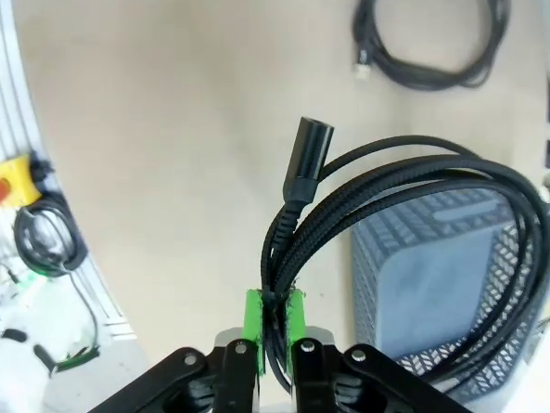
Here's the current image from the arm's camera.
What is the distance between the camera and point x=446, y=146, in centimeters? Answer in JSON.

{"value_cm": 31.8}

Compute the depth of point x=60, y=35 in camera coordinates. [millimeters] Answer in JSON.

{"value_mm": 254}

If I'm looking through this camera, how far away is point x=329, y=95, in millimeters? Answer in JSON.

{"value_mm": 303}

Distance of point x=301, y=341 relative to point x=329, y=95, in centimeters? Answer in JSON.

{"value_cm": 25.0}

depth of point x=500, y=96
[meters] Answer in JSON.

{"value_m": 0.308}

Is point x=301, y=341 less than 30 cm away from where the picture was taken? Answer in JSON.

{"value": true}

